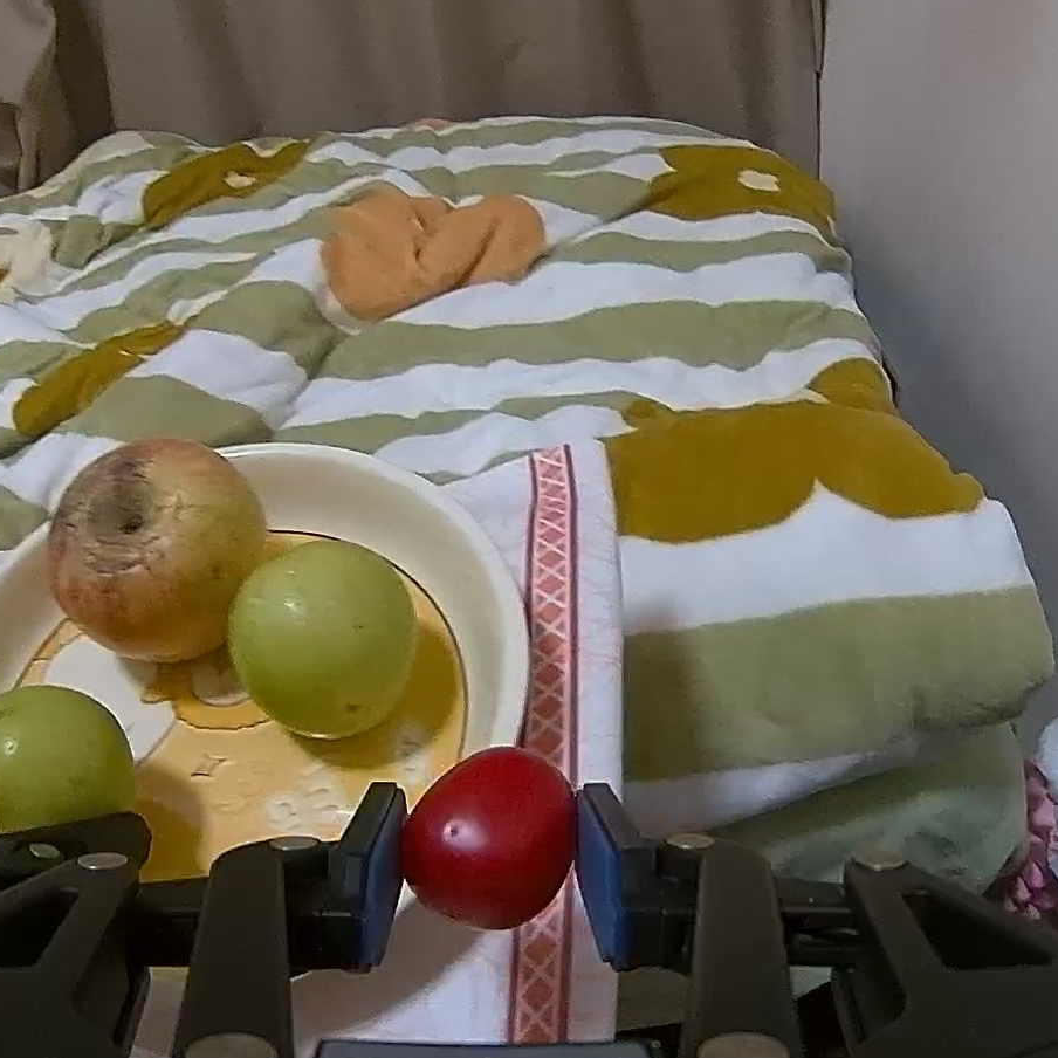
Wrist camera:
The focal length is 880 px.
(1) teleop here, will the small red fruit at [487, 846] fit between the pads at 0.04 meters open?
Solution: yep
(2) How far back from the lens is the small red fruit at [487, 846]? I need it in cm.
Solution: 12.7 centimeters
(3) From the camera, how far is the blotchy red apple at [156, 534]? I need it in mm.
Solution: 242 millimeters
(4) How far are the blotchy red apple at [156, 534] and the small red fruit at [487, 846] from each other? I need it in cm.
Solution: 16.0 centimeters
